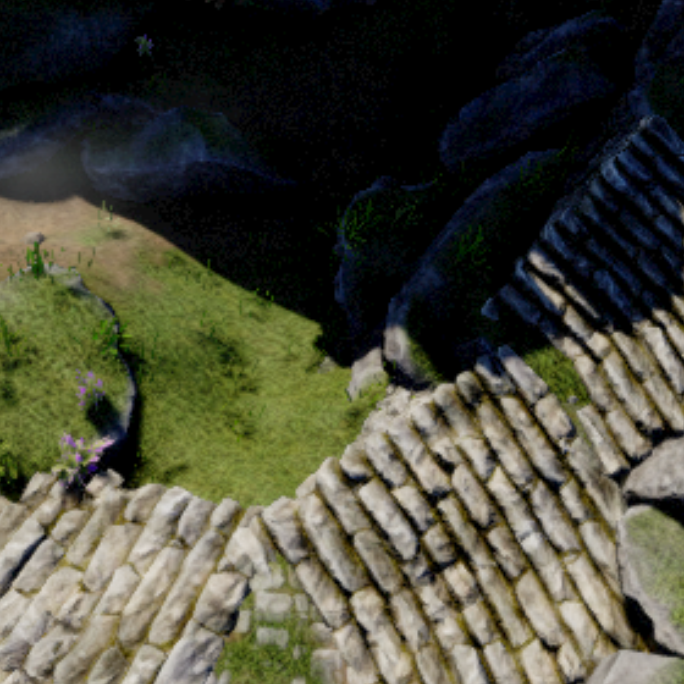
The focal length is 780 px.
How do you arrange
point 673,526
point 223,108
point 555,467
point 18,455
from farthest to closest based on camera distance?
point 223,108, point 18,455, point 555,467, point 673,526

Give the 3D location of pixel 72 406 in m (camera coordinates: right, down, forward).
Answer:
(-3.31, 0.68, 11.00)

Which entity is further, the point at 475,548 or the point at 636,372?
the point at 636,372

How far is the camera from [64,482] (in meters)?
10.4

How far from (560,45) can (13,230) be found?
1063 cm

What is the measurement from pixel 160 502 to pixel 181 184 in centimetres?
690

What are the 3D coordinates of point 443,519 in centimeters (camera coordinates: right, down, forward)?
(127, 200, 971)

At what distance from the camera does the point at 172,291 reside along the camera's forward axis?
13.3 metres

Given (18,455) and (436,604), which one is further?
(18,455)

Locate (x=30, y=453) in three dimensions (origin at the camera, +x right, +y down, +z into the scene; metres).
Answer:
(-3.65, 1.19, 10.67)

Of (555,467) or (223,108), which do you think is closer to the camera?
(555,467)

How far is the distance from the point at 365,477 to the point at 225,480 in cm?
191

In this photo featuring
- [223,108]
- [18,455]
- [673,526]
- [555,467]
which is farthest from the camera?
[223,108]

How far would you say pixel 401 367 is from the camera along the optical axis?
1074 cm

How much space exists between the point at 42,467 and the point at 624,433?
7.17 meters

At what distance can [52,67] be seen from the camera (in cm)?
1421

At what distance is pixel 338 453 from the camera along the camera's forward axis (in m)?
10.6

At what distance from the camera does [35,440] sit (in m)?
10.7

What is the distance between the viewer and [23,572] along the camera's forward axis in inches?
380

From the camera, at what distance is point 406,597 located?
9.58 m

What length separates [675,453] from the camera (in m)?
9.71

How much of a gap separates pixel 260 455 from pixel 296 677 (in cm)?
279

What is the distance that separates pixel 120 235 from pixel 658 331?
9.00m
